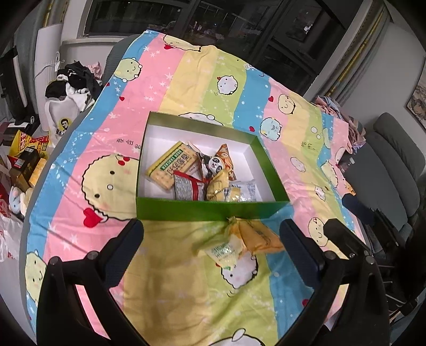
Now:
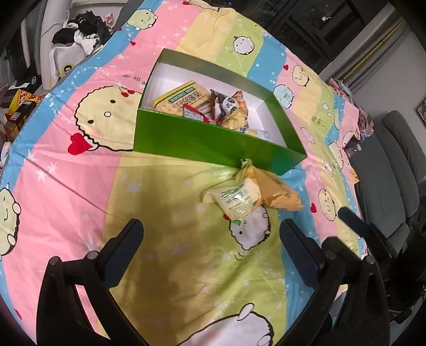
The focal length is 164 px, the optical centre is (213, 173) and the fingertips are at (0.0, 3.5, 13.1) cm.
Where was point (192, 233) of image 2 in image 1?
[191, 280]
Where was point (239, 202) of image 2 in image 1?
[227, 254]
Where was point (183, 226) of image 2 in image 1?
[183, 276]
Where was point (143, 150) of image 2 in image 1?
[145, 218]
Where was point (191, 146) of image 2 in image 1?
[183, 213]
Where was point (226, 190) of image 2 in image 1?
[215, 247]
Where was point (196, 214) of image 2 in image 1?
[193, 265]
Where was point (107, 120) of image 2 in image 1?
[111, 192]
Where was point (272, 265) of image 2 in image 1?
[261, 297]
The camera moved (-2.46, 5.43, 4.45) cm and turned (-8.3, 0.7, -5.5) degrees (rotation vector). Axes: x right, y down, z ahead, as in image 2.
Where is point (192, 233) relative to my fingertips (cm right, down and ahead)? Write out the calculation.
Match in image 1: (191, 280)
Lens distortion: too large to triangulate
Depth ≈ 17.5 cm
Right of the camera ≈ -2.4 cm
Down from the camera ≈ 6.7 cm
Offset = (right, down, depth) - fingertips = (-2.4, 6.7, 17.5) - (0.0, 3.5, 13.1) = (-2.4, 3.2, 4.4) cm
Between the fingers? no
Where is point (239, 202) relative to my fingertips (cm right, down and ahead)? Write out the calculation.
Match in image 1: (227, 254)
Lens distortion: too large to triangulate
Depth ≈ 19.2 cm
Right of the camera ≈ 3.2 cm
Down from the camera ≈ 3.4 cm
Offset = (right, down, depth) - fingertips = (3.2, 3.4, 19.2) - (0.0, 3.5, 13.1) = (3.2, -0.1, 6.1) cm
Between the fingers? no
